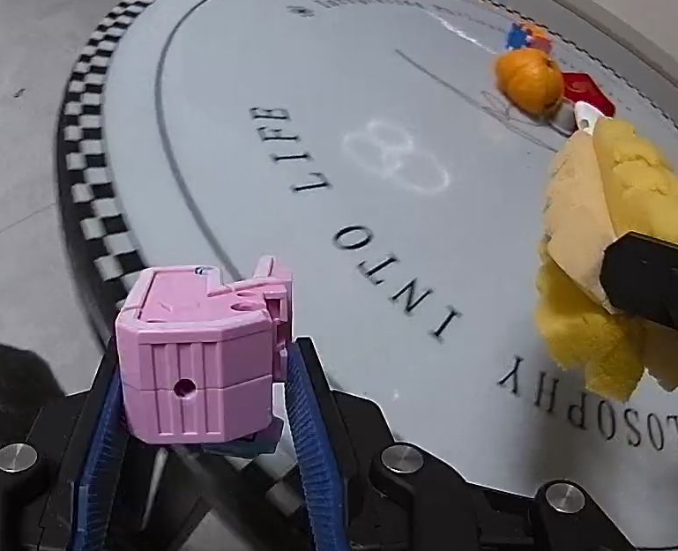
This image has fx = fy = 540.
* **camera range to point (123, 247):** 0.22 meters
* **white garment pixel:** not in this picture
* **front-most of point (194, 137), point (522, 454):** point (522, 454)
